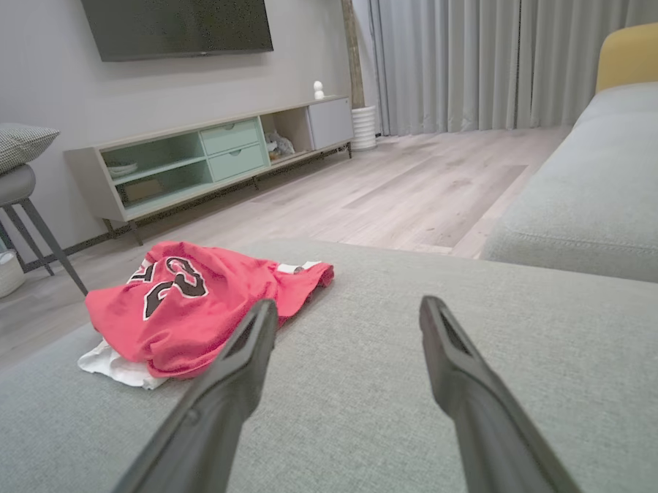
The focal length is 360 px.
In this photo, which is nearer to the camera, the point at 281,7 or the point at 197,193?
the point at 197,193

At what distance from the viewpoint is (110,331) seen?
33.6cm

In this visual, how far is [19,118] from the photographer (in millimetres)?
1711

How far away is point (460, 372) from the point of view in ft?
0.25

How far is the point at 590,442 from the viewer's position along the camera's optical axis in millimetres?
169

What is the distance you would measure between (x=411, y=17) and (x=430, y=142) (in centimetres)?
123.7

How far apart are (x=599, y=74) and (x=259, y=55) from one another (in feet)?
7.63

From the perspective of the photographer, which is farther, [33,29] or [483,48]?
[483,48]

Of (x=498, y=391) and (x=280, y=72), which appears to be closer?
(x=498, y=391)

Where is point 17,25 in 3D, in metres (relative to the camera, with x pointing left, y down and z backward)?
(1.386, -0.983, -1.667)

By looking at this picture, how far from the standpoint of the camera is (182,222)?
2.23 metres

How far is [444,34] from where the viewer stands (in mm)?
3387

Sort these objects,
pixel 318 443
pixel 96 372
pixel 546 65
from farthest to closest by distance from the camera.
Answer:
pixel 546 65, pixel 96 372, pixel 318 443

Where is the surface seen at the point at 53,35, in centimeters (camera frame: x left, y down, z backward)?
(130.0, -99.6, -178.0)

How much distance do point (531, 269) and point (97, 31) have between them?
7.443 feet

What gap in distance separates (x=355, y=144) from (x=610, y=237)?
3.09 metres

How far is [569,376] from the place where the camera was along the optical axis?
0.690 feet

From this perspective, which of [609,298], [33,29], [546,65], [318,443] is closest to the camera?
[318,443]

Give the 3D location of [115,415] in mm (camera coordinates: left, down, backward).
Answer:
(165, 130, -270)

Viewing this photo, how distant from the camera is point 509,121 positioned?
3.31 metres

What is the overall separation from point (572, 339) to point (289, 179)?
268.7cm

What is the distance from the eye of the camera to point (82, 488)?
0.717 feet

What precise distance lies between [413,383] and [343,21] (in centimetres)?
377.8
